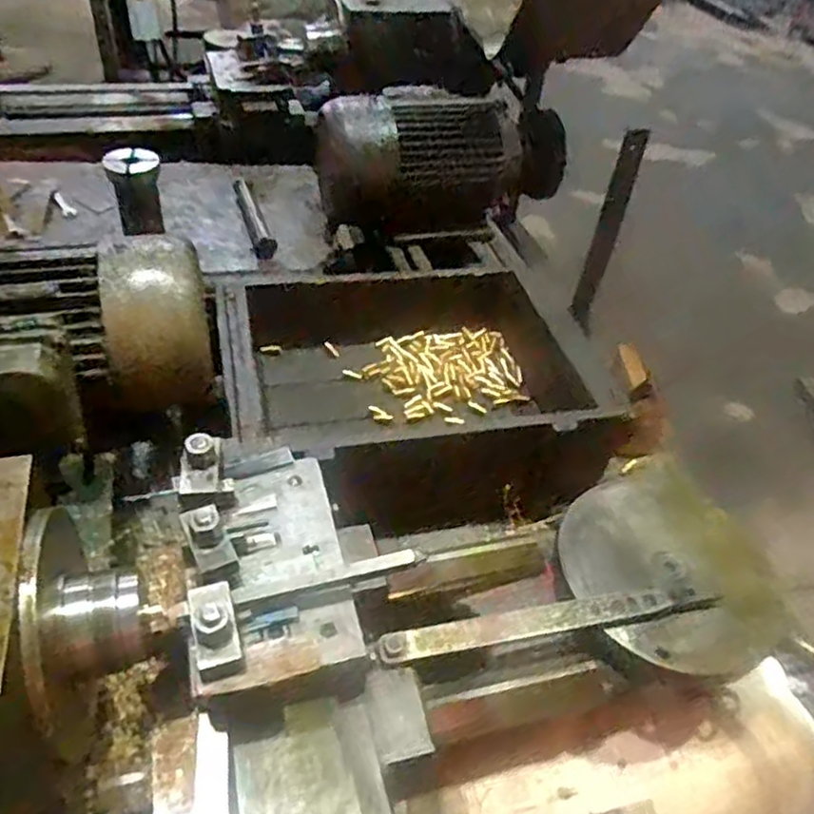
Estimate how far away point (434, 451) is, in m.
0.765
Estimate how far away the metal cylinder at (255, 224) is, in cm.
98.2
